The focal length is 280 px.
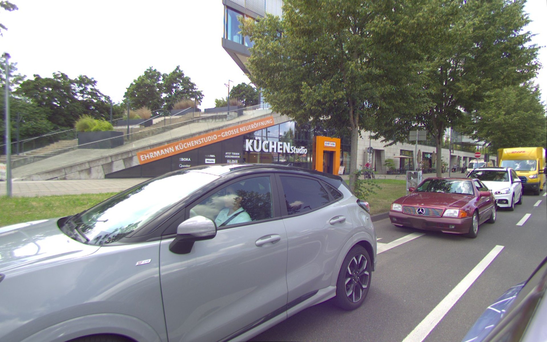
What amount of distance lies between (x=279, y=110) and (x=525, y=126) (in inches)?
1277

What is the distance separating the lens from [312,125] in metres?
12.8

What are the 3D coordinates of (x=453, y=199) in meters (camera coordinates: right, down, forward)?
(4.20, 0.69, 6.46)

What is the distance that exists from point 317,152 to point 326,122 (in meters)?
19.3

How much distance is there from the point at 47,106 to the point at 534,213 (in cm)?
4872

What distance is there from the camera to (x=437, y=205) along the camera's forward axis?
626 cm

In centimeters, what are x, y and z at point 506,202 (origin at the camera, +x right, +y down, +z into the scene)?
(860, 123, 1030)

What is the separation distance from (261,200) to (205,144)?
18221 millimetres

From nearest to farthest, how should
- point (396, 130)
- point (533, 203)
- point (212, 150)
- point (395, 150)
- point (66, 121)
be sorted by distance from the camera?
point (533, 203)
point (396, 130)
point (212, 150)
point (66, 121)
point (395, 150)

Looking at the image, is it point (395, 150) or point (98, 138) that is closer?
point (98, 138)

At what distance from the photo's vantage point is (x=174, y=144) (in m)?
19.9

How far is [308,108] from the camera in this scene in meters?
9.57

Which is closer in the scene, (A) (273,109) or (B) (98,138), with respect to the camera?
(A) (273,109)

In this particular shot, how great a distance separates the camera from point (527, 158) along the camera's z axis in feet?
56.4

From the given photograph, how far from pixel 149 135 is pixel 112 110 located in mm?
27051

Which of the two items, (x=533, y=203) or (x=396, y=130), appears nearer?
(x=533, y=203)

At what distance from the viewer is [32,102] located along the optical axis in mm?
40577

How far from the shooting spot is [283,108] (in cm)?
979

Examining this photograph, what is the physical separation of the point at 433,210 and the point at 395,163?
36.6 meters

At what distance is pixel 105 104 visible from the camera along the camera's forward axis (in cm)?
4535

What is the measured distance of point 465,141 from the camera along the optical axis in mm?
70757

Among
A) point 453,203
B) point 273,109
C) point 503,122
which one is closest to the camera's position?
point 453,203

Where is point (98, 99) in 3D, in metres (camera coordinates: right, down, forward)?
(-26.58, -10.21, 43.93)
